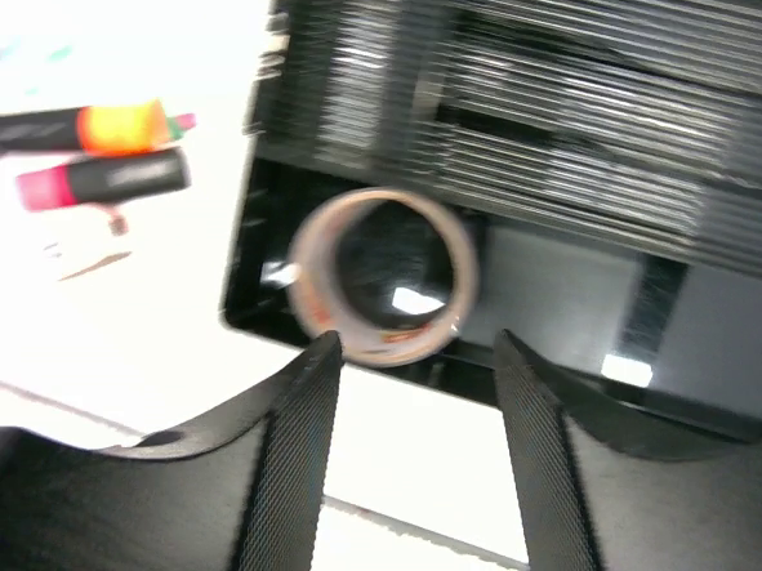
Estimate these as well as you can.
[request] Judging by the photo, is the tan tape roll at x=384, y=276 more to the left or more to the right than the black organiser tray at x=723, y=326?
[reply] left
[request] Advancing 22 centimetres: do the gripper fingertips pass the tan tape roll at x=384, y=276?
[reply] yes
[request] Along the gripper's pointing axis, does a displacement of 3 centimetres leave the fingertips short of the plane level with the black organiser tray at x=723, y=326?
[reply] yes
